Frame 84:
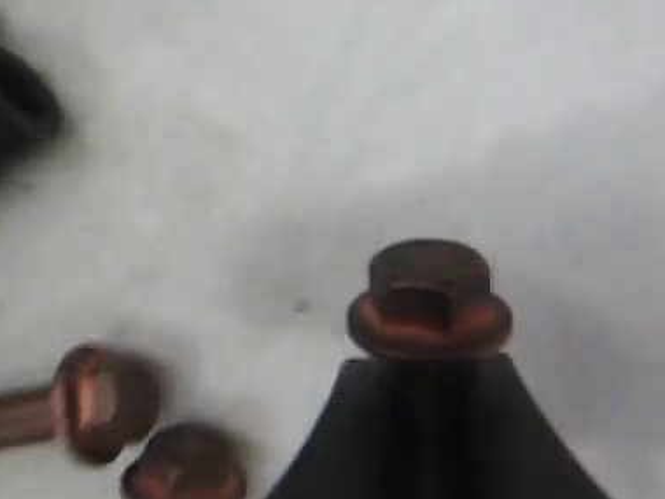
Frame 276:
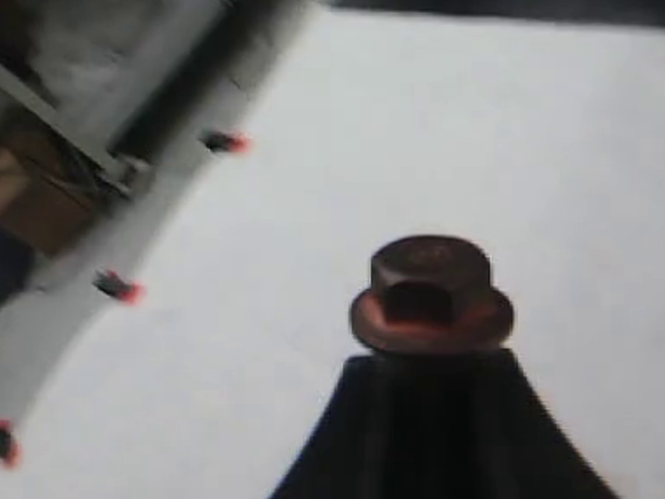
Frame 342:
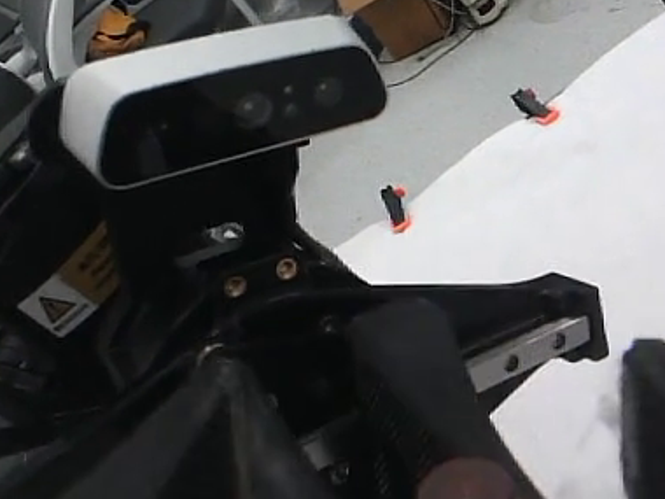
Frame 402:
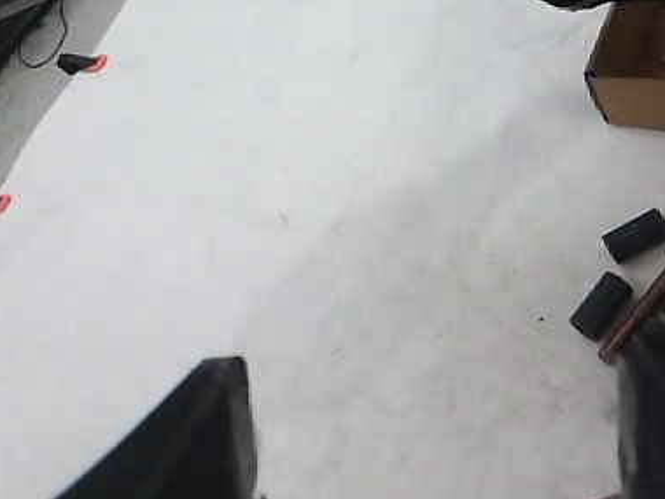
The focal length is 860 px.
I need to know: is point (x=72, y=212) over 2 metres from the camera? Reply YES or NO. NO.
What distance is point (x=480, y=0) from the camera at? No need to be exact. 0.61 metres.
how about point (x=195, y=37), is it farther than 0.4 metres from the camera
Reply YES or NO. YES.
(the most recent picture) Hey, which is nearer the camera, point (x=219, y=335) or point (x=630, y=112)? Point (x=630, y=112).
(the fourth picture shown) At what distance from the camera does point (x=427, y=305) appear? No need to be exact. 0.51 metres.
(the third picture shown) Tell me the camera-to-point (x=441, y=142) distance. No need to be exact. 1.99 metres.
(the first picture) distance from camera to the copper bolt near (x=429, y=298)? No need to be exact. 0.09 metres.
